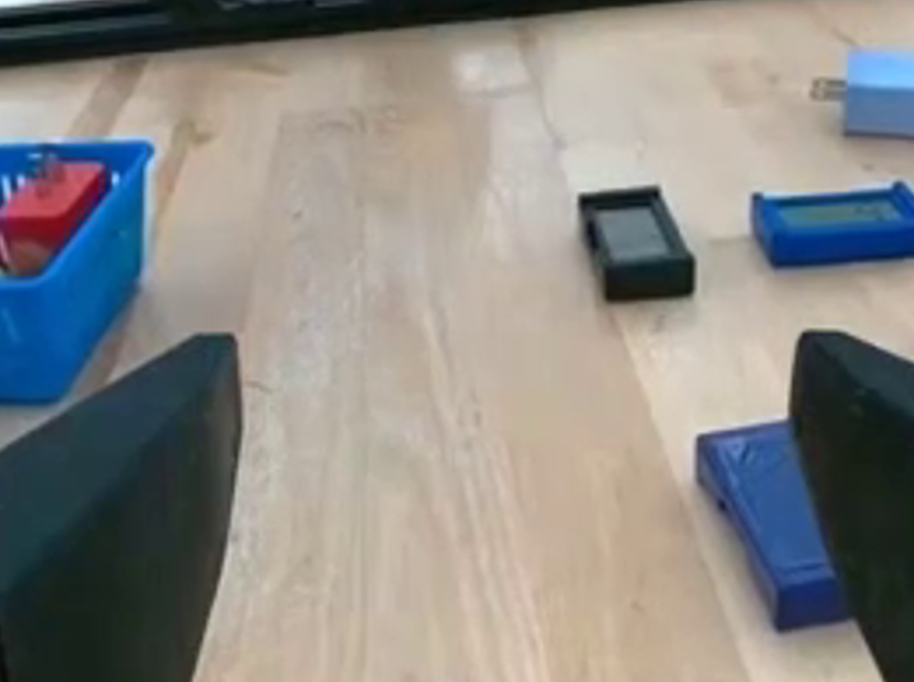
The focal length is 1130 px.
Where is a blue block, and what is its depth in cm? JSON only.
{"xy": [744, 459], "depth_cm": 31.4}
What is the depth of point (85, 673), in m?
0.069
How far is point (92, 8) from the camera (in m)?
0.766
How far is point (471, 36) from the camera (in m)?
0.704
